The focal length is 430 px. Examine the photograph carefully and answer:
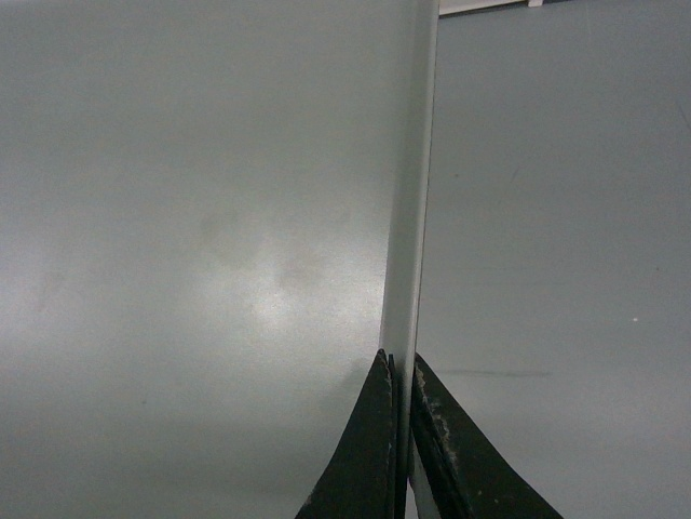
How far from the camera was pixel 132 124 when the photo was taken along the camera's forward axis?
14.8 cm

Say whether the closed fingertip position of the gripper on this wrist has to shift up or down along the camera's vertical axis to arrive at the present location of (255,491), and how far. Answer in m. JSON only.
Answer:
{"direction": "down", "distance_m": 0.033}

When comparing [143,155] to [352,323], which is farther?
[143,155]

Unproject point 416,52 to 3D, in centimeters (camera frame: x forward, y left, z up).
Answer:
(14.0, -2.1, 7.0)

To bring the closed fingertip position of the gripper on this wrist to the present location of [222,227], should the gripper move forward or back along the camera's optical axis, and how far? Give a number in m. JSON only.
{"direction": "forward", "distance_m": 0.027}

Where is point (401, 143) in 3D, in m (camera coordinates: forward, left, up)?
(0.129, -0.015, 0.037)

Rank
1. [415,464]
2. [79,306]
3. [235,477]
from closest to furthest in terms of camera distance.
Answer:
[415,464] → [235,477] → [79,306]

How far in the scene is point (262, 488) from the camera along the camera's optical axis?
10.6cm

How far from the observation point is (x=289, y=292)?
0.118 m

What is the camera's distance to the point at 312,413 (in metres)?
0.107

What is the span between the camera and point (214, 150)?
13.8 centimetres

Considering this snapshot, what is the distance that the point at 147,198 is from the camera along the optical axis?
13.6 cm

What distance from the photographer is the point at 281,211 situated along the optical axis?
127 millimetres

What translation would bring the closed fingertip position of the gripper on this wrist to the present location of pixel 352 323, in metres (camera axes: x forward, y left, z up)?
(0.012, 0.009, 0.008)

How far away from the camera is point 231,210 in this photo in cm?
12.9

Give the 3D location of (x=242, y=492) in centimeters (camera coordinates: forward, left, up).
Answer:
(10.7, 2.8, -5.6)

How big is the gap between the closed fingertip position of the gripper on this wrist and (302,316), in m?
0.028

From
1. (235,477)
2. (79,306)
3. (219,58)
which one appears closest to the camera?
(235,477)

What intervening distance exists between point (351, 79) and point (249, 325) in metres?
0.084

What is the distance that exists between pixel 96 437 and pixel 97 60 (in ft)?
0.457

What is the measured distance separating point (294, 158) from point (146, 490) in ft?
0.331

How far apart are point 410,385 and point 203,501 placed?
0.067 m

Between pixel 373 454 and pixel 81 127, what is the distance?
15.5 cm

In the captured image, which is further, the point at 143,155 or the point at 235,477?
the point at 143,155

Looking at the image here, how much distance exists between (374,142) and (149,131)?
0.252 feet

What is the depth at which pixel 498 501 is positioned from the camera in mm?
60

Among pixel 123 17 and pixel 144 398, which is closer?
pixel 144 398
